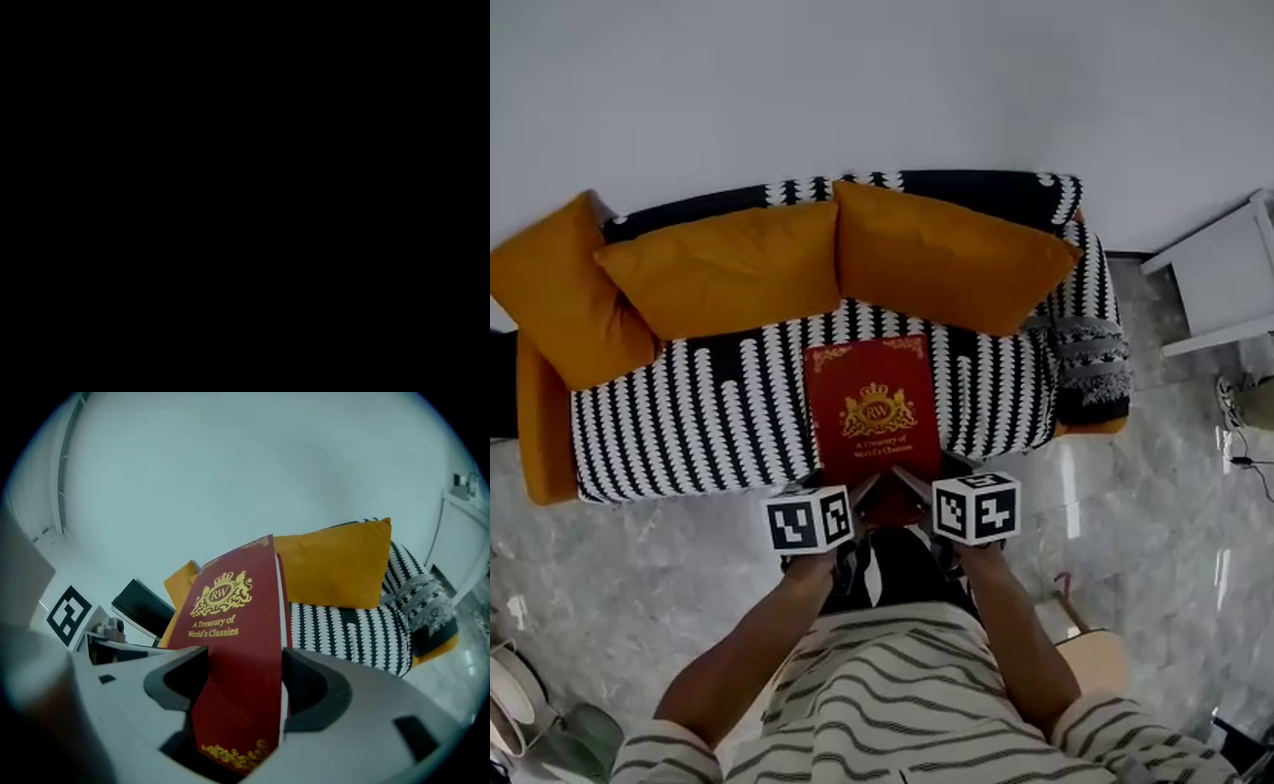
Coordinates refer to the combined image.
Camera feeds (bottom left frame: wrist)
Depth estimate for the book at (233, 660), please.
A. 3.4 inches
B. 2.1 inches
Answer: A. 3.4 inches
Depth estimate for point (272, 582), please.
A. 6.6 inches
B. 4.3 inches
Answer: B. 4.3 inches
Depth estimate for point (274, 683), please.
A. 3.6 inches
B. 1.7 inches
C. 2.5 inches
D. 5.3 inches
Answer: C. 2.5 inches
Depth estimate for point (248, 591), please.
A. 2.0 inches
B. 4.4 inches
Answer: B. 4.4 inches
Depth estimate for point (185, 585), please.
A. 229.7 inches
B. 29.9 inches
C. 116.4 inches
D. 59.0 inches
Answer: B. 29.9 inches
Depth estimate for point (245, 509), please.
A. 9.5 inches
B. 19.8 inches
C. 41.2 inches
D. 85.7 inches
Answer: B. 19.8 inches
